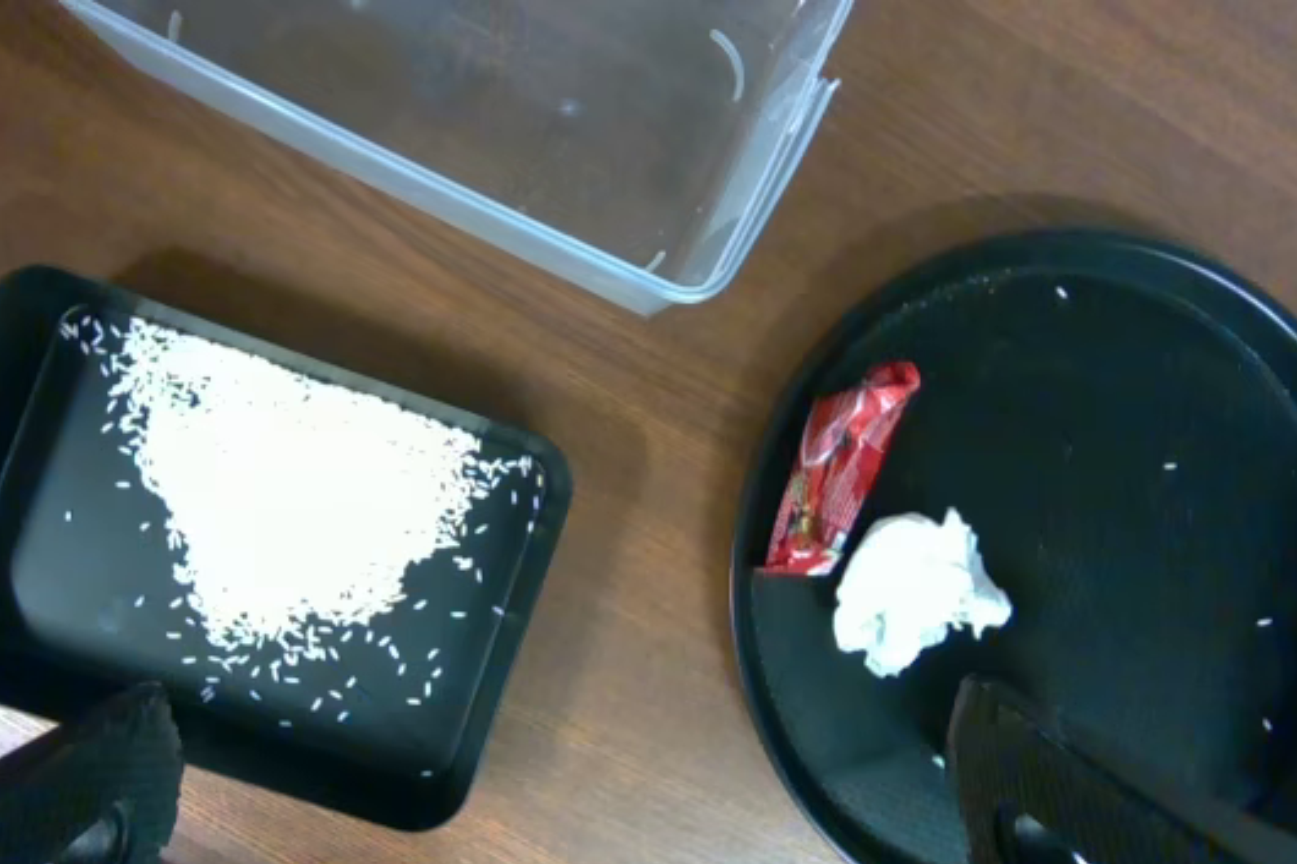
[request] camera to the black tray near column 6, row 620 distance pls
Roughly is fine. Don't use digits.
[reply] Thirty-seven centimetres.
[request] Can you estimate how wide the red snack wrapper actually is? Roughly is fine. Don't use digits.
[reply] Four centimetres.
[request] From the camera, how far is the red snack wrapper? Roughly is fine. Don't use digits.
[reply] Thirty-seven centimetres.
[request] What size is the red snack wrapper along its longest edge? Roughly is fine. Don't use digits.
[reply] Eleven centimetres.
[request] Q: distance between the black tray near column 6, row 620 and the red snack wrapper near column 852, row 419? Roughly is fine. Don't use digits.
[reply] Forty-one centimetres.
